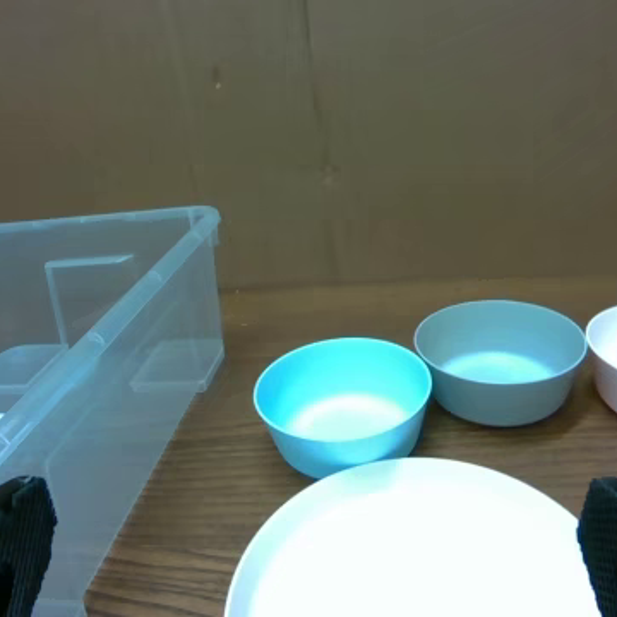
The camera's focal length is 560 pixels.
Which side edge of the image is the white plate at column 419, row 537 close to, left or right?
right
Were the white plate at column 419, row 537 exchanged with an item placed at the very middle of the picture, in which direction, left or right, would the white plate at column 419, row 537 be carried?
left
